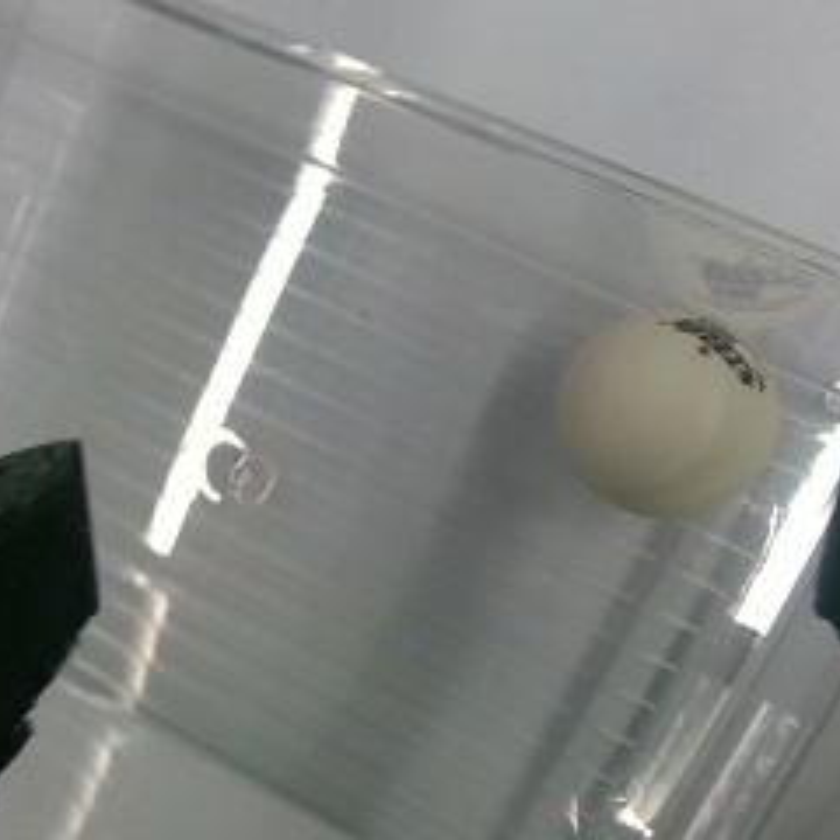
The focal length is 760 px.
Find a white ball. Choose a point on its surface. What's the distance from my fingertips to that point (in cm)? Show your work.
Where the fingertips would meet: pixel (453, 470), depth ~ 11.4 cm
White ball: pixel (670, 404), depth ~ 13.3 cm
Ahead = object depth - fingertip depth = 13.3 - 11.4 = 1.9 cm
Right of the fingertips ~ 4.0 cm
Down from the fingertips ~ -1.0 cm
Distance = sqrt(ahead**2 + right**2 + down**2) = sqrt(1.9**2 + 4.0**2 + (-1.0)**2) = 4.5 cm
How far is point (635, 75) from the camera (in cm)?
17.3
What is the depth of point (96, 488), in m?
0.210
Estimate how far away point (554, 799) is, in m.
0.191
